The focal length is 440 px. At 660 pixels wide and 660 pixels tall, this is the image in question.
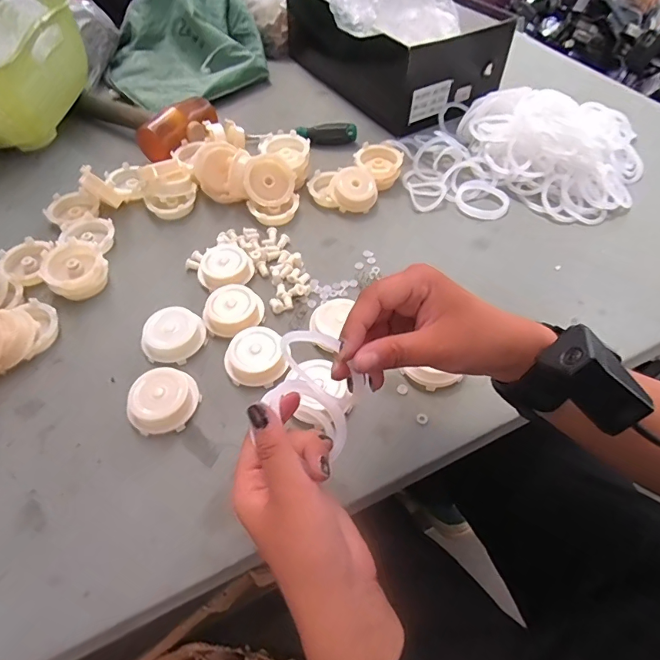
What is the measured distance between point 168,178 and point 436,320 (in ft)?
1.31

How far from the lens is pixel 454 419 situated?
1.213 ft

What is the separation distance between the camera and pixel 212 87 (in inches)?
26.24

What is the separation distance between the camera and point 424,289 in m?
0.27

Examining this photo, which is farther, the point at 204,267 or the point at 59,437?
the point at 204,267

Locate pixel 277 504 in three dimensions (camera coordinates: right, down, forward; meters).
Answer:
(-0.028, 0.092, 0.233)

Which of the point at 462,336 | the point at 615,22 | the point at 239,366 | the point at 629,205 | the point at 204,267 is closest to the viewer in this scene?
the point at 462,336

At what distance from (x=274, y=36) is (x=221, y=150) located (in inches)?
15.11

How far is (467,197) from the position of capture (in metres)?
0.54

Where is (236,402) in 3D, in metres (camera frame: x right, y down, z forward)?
(-0.080, 0.062, 0.378)

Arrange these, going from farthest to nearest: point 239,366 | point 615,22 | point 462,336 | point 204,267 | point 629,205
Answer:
point 615,22 > point 629,205 > point 204,267 > point 239,366 > point 462,336

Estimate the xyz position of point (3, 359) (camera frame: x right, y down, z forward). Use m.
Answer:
(-0.282, 0.026, 0.380)

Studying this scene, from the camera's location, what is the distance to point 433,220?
52.3cm

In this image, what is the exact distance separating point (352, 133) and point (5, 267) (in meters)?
0.44

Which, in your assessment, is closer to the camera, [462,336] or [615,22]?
[462,336]

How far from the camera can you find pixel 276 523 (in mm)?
232

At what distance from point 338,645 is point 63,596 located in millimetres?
200

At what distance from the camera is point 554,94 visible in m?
0.53

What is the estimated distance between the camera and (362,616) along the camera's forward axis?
225 mm

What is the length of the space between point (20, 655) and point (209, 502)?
0.14m

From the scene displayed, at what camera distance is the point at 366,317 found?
0.842 ft

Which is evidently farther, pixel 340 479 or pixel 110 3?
pixel 110 3

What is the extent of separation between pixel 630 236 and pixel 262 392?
0.45 metres
